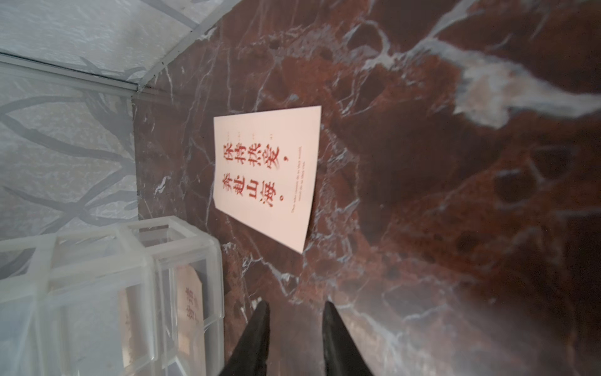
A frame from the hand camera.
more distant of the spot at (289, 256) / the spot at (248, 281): spot at (248, 281)
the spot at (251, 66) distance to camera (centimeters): 18.4
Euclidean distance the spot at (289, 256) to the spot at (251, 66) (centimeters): 15.3
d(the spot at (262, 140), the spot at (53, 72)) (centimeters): 58.9
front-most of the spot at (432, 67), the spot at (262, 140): spot at (432, 67)
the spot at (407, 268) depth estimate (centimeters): 10.7
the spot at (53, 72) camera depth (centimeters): 44.9
